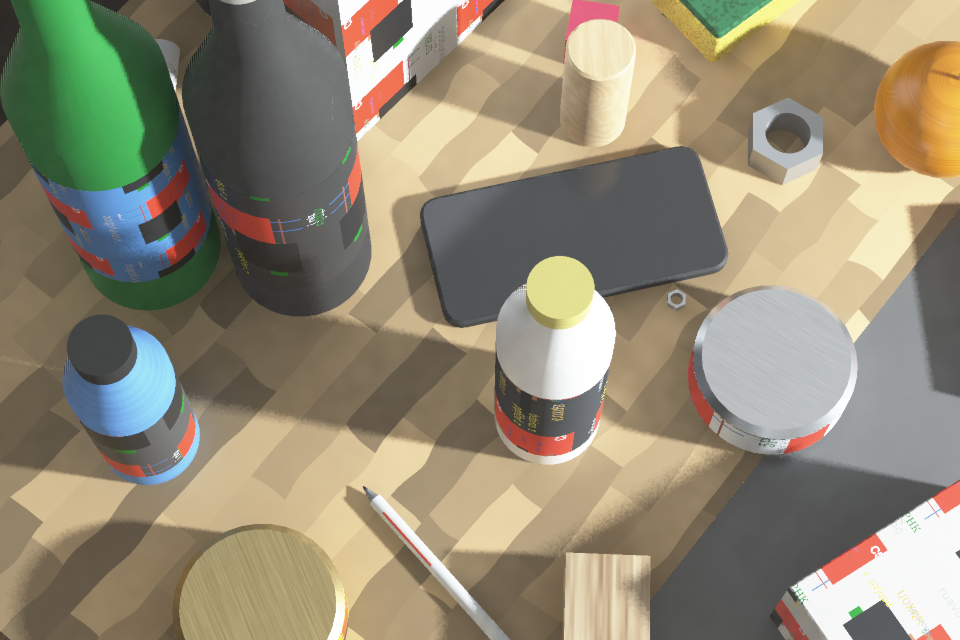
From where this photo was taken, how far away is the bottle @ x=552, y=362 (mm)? 839
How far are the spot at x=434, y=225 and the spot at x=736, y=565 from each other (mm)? 244
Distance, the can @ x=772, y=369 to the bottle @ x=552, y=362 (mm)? 160
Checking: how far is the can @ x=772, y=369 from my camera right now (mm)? 947
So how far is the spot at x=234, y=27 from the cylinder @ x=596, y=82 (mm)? 261
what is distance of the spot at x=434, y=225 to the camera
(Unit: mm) 1006
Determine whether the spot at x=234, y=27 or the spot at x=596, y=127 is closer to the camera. spot at x=234, y=27
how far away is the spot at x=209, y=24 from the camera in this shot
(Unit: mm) 1061
